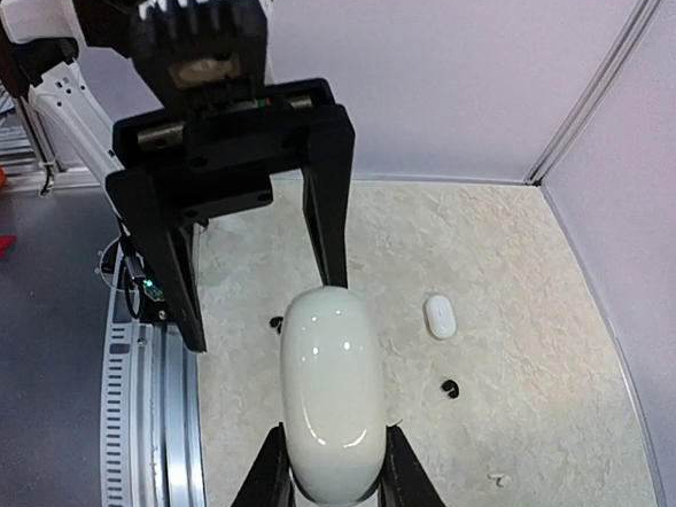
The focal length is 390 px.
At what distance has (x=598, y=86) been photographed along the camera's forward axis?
1.997 feet

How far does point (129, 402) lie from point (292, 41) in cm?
53.2

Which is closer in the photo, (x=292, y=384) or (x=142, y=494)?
(x=292, y=384)

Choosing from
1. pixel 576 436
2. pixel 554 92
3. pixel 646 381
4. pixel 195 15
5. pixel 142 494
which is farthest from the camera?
pixel 554 92

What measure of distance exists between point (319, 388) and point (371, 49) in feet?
1.861

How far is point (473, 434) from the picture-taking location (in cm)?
47.5

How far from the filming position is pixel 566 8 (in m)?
0.483

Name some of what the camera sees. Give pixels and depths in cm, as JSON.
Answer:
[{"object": "glossy white pebble-shaped case", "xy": [329, 394], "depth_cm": 7.5}]

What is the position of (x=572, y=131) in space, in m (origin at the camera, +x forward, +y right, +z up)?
(0.705, 0.500, 0.256)

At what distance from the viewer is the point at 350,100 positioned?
0.608 m

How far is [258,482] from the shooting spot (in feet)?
0.222

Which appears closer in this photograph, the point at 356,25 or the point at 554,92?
the point at 356,25

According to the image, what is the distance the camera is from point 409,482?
0.067 meters

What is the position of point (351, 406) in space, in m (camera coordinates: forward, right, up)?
(0.074, 0.003, -0.031)

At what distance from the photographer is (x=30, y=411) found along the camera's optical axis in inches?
14.62

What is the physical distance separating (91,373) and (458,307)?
53.6 cm

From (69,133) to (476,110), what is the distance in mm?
651

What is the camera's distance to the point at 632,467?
1.529ft
